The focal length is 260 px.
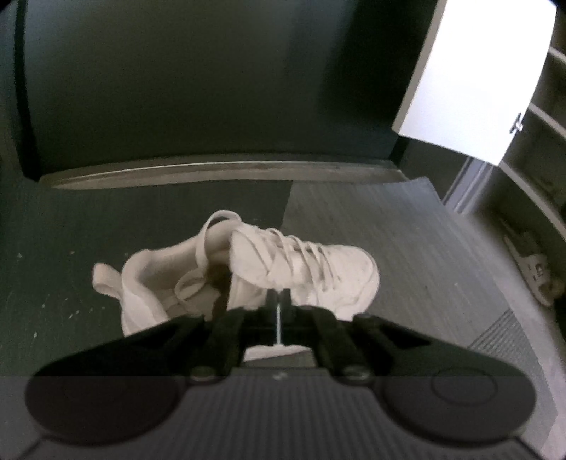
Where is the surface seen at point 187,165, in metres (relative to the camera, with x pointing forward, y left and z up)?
(0.436, 0.168, 0.125)

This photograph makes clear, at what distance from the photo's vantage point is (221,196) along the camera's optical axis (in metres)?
0.397

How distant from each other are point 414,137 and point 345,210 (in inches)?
6.93

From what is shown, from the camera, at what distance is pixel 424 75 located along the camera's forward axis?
0.281 m

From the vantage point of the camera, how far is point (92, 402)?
39mm

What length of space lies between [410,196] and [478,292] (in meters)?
0.269

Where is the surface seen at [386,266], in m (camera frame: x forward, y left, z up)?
(0.374, -0.157, -0.047)

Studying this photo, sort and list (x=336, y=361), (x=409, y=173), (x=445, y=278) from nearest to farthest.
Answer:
(x=336, y=361)
(x=445, y=278)
(x=409, y=173)

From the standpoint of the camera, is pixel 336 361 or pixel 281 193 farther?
pixel 281 193

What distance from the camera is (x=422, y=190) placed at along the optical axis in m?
0.590

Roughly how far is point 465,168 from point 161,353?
0.675m

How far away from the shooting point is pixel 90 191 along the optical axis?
1.099 feet

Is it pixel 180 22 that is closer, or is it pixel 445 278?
pixel 180 22

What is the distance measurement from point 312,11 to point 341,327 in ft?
1.608

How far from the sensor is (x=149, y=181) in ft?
1.263

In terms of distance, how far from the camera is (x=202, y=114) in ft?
1.379

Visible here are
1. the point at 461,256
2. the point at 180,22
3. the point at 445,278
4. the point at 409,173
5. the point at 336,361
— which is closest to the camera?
the point at 336,361

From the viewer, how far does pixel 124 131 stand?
38.3cm

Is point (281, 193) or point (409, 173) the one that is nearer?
point (281, 193)

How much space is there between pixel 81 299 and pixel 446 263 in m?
0.562

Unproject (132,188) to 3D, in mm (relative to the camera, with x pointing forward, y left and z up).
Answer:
(364, 237, 74)

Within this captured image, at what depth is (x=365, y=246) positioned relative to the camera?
39.4cm

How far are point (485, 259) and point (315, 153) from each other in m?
0.468
